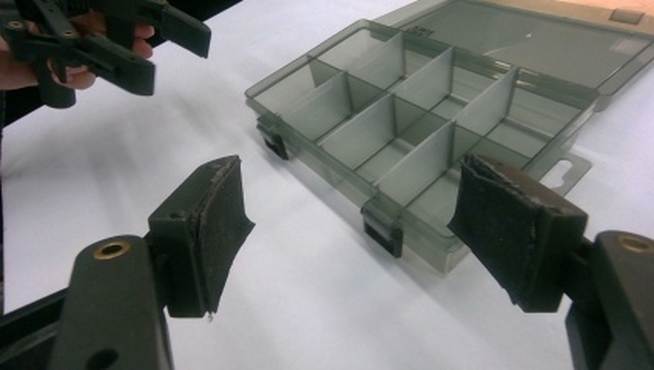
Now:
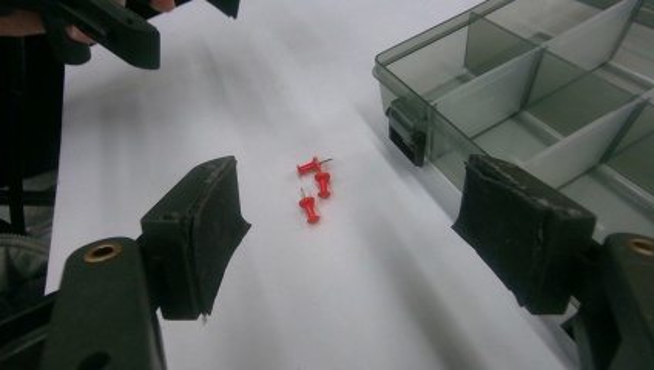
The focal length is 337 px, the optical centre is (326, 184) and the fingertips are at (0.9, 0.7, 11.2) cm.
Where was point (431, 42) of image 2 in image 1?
[284, 78]
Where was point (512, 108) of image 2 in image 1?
[346, 111]
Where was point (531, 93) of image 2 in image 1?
[354, 101]
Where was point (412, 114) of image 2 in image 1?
[269, 124]
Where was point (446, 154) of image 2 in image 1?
[302, 152]
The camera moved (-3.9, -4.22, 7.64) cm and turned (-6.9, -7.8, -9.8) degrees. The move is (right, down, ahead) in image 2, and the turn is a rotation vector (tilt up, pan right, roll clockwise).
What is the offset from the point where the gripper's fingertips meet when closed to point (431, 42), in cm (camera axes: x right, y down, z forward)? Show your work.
Match in image 1: (284, 78)
Lens distortion: small
Corrected for the turn = (284, 78) rotated by (6.9, 7.8, 9.8) degrees = (352, 30)
Parallax in x = 352 - 431 = -79 px
Pixels from centre = 352 - 326 = 26 px
Depth = (focal length × move right - pixels from centre × move ahead) / parallax = (337 × (-3.9) - 26 × 7.64) / (-79) = (-1314.3 - 198.64) / (-79) = -1512.94 / (-79) = 19.2 cm
Right of the camera = (x - centre x) × depth / focal length = (431 - 326) × 19.2 / 337 = 6.0 cm
Down from the camera = (y - centre y) × depth / focal length = (42 - 184) × 19.2 / 337 = -8.1 cm
Offset = (right, down, depth) - fingertips = (6.0, -8.1, 19.2) - (0.9, 0.7, 11.2) = (5.1, -8.8, 8.0) cm
Between the fingers? no
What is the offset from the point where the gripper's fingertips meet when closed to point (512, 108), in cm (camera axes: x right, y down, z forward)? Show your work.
Match in image 1: (346, 111)
Lens distortion: small
Corrected for the turn = (346, 111) rotated by (6.9, 7.8, 9.8) degrees = (411, 74)
Parallax in x = 411 - 512 = -101 px
Pixels from centre = 411 - 326 = 85 px
Depth = (focal length × move right - pixels from centre × move ahead) / parallax = (337 × (-3.9) - 85 × 7.64) / (-101) = (-1314.3 - 649.4) / (-101) = -1963.7 / (-101) = 19.4 cm
Right of the camera = (x - centre x) × depth / focal length = (512 - 326) × 19.4 / 337 = 10.7 cm
Down from the camera = (y - centre y) × depth / focal length = (108 - 184) × 19.4 / 337 = -4.4 cm
Offset = (right, down, depth) - fingertips = (10.7, -4.4, 19.4) - (0.9, 0.7, 11.2) = (9.8, -5.1, 8.2) cm
Between the fingers? no
